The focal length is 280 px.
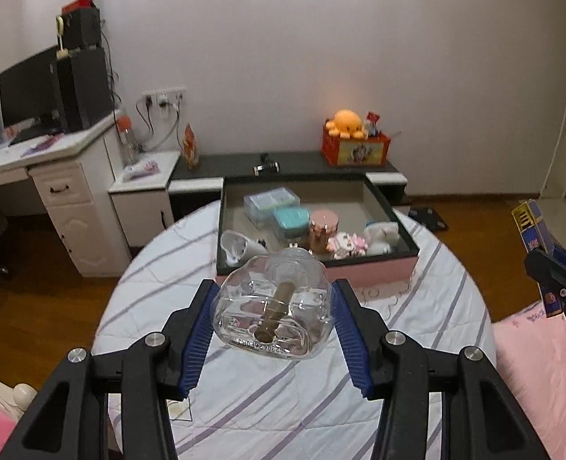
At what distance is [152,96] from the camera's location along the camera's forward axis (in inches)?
46.96

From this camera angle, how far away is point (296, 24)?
108.4cm

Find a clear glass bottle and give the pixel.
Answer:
[273,304]

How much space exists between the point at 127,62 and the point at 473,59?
6.841 feet

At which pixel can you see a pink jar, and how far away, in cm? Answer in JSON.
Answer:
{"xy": [323, 228], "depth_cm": 39.7}

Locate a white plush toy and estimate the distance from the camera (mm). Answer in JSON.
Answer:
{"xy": [379, 233], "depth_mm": 383}

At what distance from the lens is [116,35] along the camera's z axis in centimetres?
93.8

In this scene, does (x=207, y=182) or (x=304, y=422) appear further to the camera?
(x=207, y=182)

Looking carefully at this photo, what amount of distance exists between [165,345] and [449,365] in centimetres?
8.6

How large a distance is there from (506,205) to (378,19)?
201.2 cm

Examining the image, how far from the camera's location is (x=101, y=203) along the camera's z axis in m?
1.029

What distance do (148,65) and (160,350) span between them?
1478 mm

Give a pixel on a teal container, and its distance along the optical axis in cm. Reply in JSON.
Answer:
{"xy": [291, 221], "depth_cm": 43.2}

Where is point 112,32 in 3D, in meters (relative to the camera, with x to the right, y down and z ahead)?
(-0.855, -0.988, 0.922)

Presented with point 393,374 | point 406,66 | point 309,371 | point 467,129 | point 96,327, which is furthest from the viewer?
point 467,129

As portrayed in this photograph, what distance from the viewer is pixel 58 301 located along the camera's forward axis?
104.5 centimetres

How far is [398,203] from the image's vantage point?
4.453 feet

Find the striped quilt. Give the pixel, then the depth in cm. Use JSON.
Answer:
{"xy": [278, 412], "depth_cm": 23.7}

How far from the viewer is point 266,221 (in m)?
0.462

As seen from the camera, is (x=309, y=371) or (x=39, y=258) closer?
(x=309, y=371)

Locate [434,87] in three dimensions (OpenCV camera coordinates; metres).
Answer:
(0.951, -0.862, 1.357)

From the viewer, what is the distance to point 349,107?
1.403 metres

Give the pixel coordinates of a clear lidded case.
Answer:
(271, 201)
